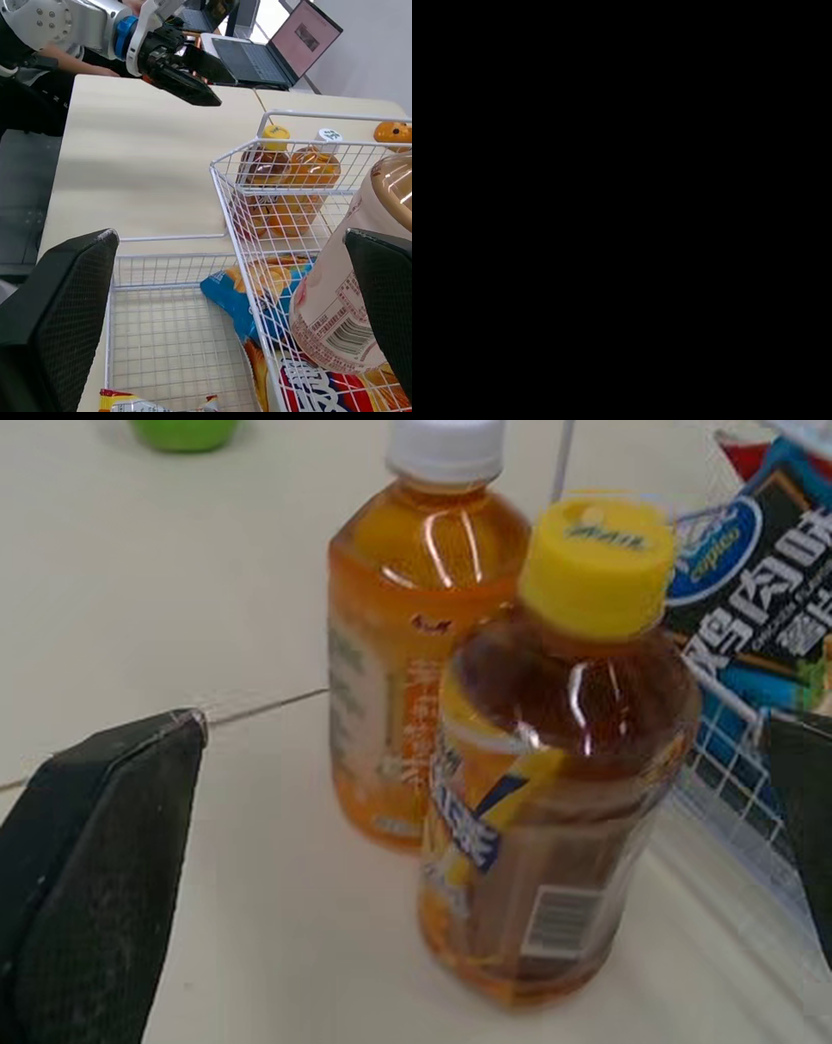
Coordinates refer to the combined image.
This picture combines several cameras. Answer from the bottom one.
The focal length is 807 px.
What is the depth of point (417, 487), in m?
0.21
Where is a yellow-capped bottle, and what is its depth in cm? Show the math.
Location: (555, 759)
Edges: (439, 700), (666, 791)
Apparent size = √((666 - 439)² + (791 - 700)²) = 245 px
Actual size ≈ 5.7 cm
Depth = focal length × actual size / apparent size = 807 × 5.7 / 245 = 18.8 cm
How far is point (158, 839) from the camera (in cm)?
8.3
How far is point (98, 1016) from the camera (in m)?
0.07
